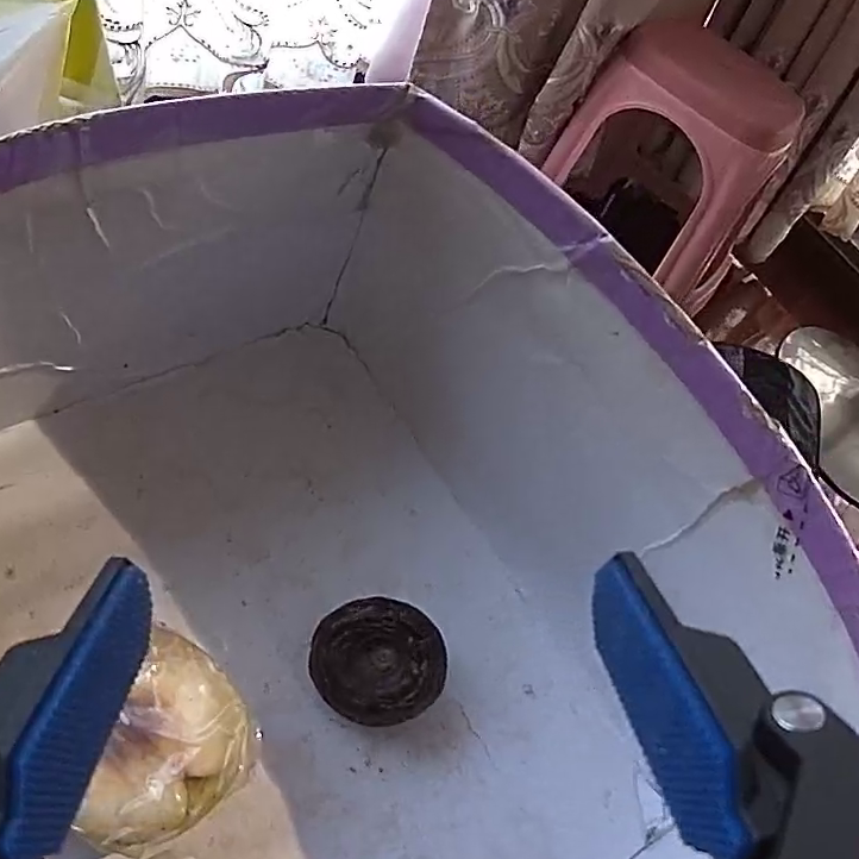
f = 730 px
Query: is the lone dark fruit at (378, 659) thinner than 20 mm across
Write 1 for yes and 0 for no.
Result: 0
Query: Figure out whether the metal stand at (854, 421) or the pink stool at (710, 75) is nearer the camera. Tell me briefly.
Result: The pink stool, by the look of it.
